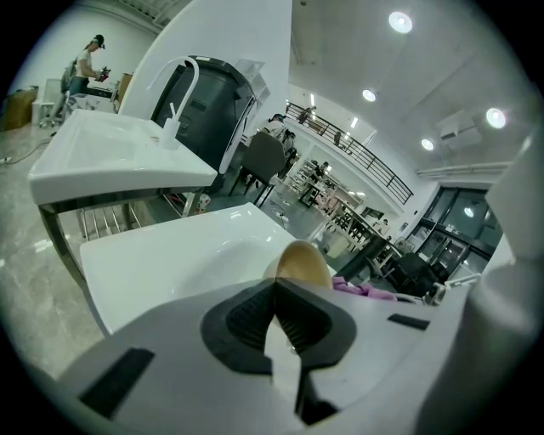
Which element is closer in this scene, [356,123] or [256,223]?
[256,223]

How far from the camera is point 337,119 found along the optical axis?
4.28 m

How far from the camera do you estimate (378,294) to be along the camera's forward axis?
0.14 meters

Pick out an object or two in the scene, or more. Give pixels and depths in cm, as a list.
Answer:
- bowl (303, 263): 17.2 cm

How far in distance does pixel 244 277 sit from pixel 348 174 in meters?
5.68

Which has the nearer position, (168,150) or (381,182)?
(168,150)

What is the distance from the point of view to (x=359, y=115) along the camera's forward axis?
378.3 centimetres

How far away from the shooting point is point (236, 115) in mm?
787

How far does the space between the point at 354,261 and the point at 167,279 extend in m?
0.36

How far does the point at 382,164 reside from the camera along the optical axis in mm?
3980

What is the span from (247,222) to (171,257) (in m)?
0.20

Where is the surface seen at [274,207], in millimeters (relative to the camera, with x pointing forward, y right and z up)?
(2039, 31, 125)

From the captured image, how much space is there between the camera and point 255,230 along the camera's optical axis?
12.20 inches

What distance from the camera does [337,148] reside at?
4342 millimetres

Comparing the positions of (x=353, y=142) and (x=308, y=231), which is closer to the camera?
(x=308, y=231)

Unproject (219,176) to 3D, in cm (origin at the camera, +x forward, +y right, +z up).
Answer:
(114.8, -50.2, 37.6)

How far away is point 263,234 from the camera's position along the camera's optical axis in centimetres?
31.7

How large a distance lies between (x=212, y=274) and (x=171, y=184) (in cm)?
26.2
